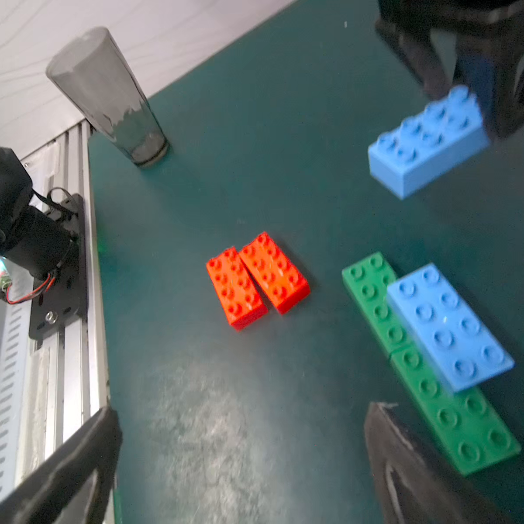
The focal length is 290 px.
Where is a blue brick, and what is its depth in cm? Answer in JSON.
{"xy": [449, 326], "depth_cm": 17.4}
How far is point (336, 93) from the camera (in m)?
0.366
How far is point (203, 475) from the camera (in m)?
0.213
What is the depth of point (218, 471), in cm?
21.1
